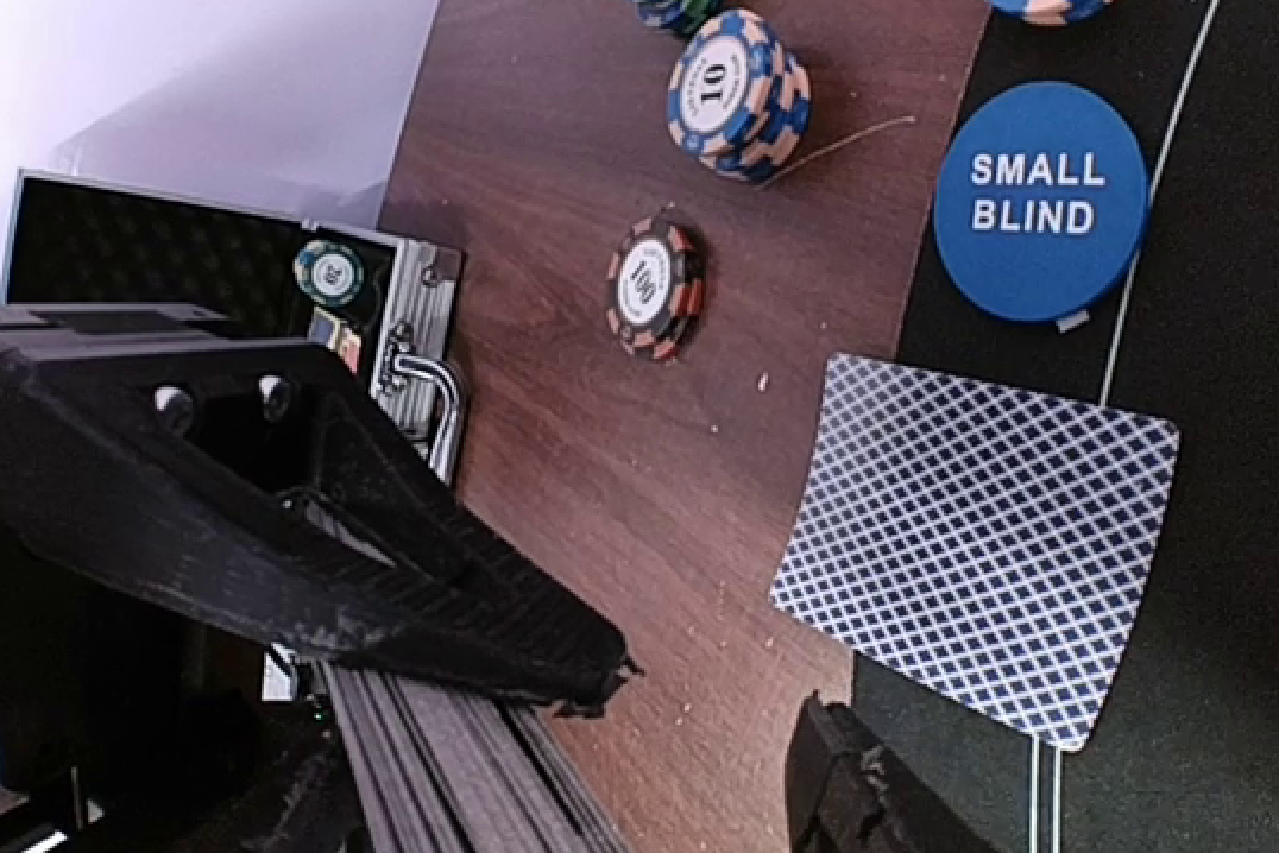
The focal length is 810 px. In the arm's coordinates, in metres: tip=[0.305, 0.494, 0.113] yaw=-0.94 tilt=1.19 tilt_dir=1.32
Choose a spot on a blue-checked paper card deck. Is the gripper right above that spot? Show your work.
Blue-checked paper card deck: at (980, 521)
Where the gripper would land: (967, 681)
Gap right in the image ≈ 0.006 m
Gap up in the image ≈ 0.032 m
Image right, in the arm's axes = (cos(yaw), sin(yaw)) = (cos(-0.94), sin(-0.94)) = (0.590, -0.808)
Image up, in the arm's axes = (-sin(yaw), cos(yaw)) = (0.808, 0.590)
Move = gap right × image right + gap up × image up = 0.006 × (0.590, -0.808) + 0.032 × (0.808, 0.590) = (0.029, 0.014) m
Goal = tip + move = (0.305, 0.494) + (0.029, 0.014) = (0.334, 0.508) m
Length of the move = √(0.029² + 0.014²) = 0.032 m
Lined up (within 0.02 m)? 0.032 ≥ 0.02, so no
